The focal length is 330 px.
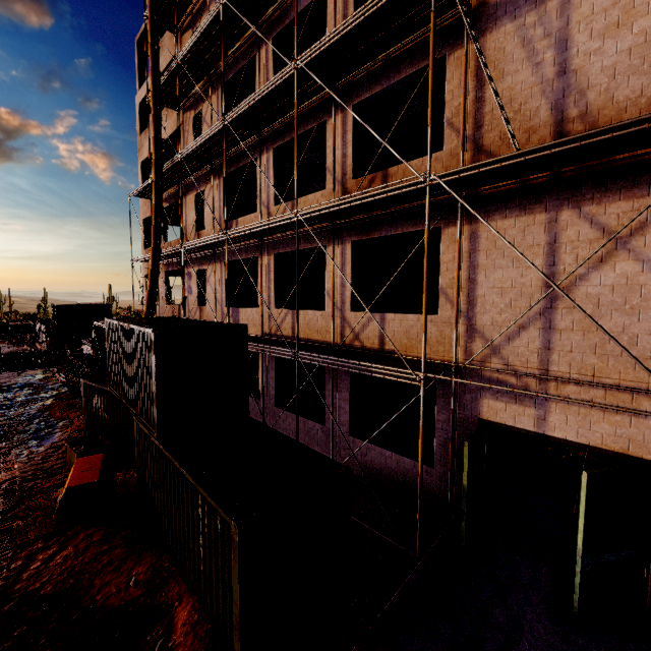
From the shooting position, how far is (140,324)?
364 inches

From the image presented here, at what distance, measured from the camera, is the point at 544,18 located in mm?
6344

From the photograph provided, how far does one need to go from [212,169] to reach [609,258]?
15620mm

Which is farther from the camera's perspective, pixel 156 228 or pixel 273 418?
pixel 156 228

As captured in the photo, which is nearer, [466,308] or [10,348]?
[466,308]

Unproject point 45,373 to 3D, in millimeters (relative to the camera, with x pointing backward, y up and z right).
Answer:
(-25719, -3818, -22142)

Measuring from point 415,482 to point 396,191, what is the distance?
748cm

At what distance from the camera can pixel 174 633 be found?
5.74m

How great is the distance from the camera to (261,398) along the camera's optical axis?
13547 millimetres

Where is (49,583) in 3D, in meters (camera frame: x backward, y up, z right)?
(-6.88, -5.45, -5.84)

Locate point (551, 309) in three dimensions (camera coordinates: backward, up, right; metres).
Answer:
(-6.51, 0.32, 4.53)

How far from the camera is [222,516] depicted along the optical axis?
17.0 feet

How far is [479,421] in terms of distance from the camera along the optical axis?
7.65m

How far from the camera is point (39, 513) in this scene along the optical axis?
29.1 feet

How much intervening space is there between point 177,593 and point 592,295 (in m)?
9.92

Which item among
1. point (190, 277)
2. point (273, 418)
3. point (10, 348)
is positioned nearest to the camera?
point (273, 418)

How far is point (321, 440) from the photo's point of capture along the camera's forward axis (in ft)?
37.7

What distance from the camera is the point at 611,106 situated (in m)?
5.73

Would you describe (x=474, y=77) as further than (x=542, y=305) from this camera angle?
Yes

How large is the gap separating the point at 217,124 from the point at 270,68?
3.05 m

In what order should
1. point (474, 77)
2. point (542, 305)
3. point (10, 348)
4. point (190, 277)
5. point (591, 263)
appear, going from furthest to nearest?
point (10, 348) > point (190, 277) > point (474, 77) > point (542, 305) > point (591, 263)

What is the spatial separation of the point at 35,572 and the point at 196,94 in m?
19.3

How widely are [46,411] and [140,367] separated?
1347cm
